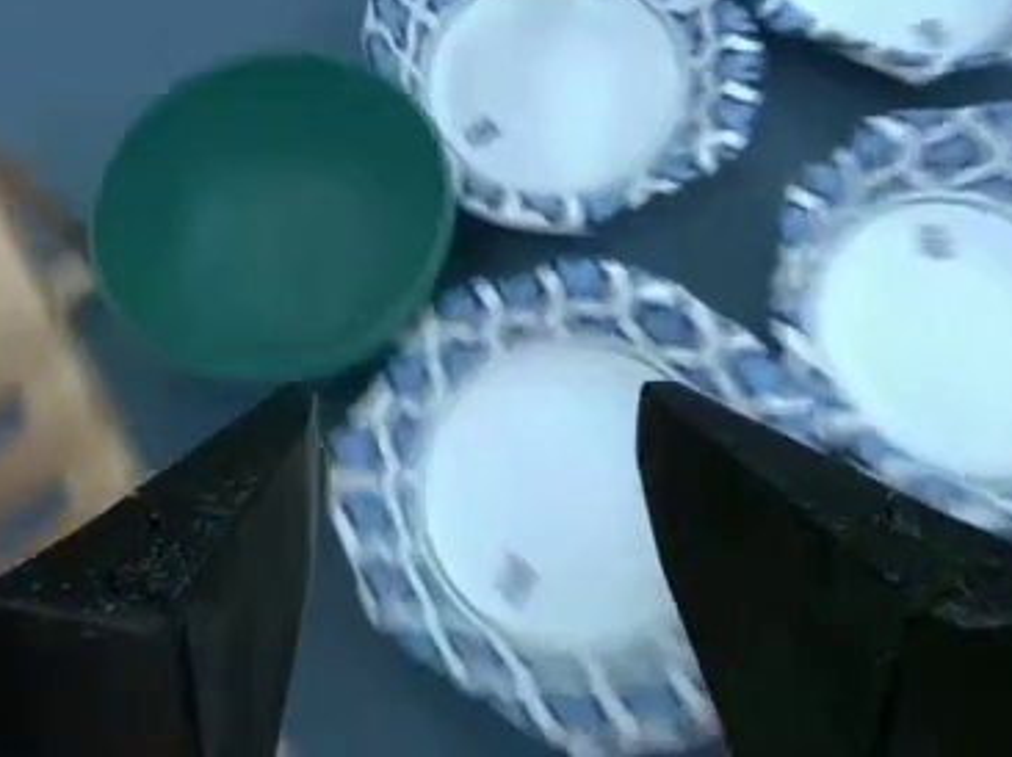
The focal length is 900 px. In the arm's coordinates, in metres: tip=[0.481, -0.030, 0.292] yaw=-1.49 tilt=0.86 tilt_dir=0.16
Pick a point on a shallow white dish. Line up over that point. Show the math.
Shallow white dish: at (559, 23)
Spot straight below the gripper: (492, 653)
Gap right in the image: about 0.052 m
Gap up in the image: about 0.304 m
Image right, in the arm's axes = (cos(yaw), sin(yaw)) = (cos(-1.49), sin(-1.49)) = (0.081, -0.997)
Image up, in the arm's axes = (-sin(yaw), cos(yaw)) = (0.997, 0.081)
Move = gap right * image right + gap up * image up = 0.052 * (0.081, -0.997) + 0.304 * (0.997, 0.081) = (0.307, -0.027) m
New position = tip + move = (0.481, -0.030) + (0.307, -0.027) = (0.788, -0.057) m
Distance to move = sqrt(0.307^2 + (-0.027)^2) = 0.308 m
Lined up before moving (within 0.02 m)? 0.308 >= 0.02, so no
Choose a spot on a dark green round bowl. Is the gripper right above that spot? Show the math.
Dark green round bowl: at (269, 227)
Spot straight below the gripper: (492, 653)
Gap right in the image: about -0.093 m
Gap up in the image: about 0.181 m
Image right, in the arm's axes = (cos(yaw), sin(yaw)) = (cos(-1.49), sin(-1.49)) = (0.081, -0.997)
Image up, in the arm's axes = (-sin(yaw), cos(yaw)) = (0.997, 0.081)
Move = gap right * image right + gap up * image up = -0.093 * (0.081, -0.997) + 0.181 * (0.997, 0.081) = (0.173, 0.107) m
New position = tip + move = (0.481, -0.030) + (0.173, 0.107) = (0.654, 0.077) m
Distance to move = sqrt(0.173^2 + 0.107^2) = 0.203 m
Lined up (within 0.02 m)? 0.203 >= 0.02, so no
